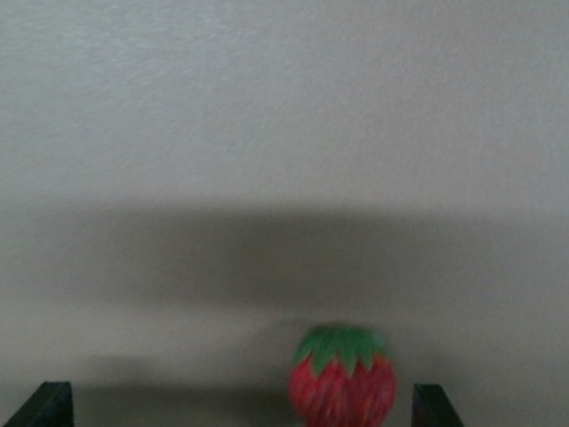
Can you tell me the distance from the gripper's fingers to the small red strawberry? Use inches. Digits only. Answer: 1.1
